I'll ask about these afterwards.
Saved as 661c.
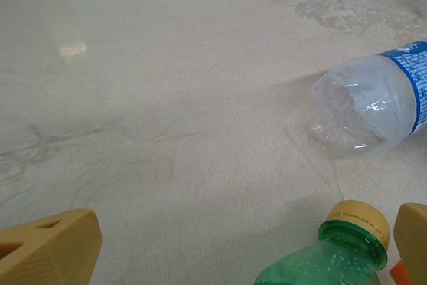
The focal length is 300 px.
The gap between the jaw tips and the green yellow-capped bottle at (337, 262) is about 2.1 inches.
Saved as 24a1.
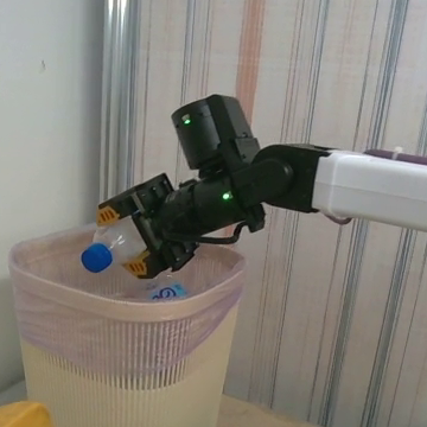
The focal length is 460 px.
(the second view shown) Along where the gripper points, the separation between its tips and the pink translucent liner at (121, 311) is 11.9 inches.
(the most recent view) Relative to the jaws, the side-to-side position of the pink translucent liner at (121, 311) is 5.1 inches left.
